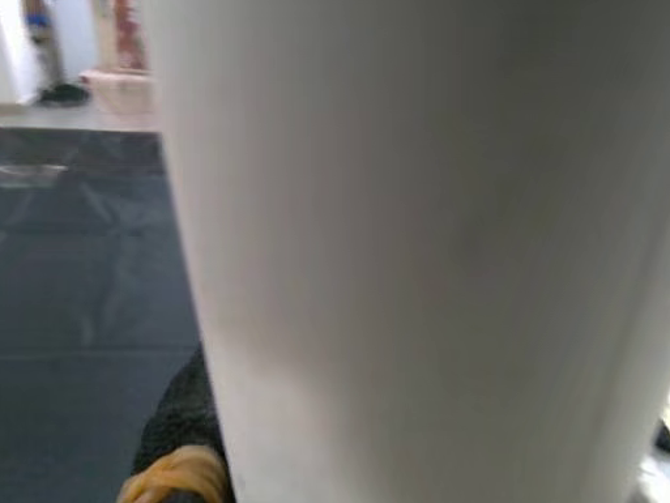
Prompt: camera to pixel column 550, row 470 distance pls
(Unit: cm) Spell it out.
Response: Six centimetres

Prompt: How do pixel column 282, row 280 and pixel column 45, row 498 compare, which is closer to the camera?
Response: Pixel column 282, row 280

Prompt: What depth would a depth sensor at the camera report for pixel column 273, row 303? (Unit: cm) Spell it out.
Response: Six centimetres

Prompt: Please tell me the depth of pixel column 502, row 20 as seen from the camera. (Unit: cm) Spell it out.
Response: Four centimetres

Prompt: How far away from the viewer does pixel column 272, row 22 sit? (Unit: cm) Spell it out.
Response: Five centimetres

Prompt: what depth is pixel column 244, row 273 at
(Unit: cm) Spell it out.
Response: Six centimetres

